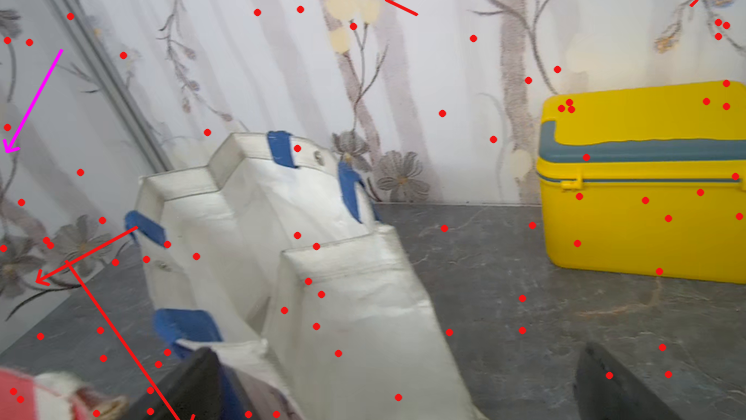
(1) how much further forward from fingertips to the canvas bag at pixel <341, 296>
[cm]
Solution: Around 11.7 centimeters
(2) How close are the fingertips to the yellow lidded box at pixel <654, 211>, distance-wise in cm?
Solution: Around 38.6 centimeters
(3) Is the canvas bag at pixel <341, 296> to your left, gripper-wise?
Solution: Yes
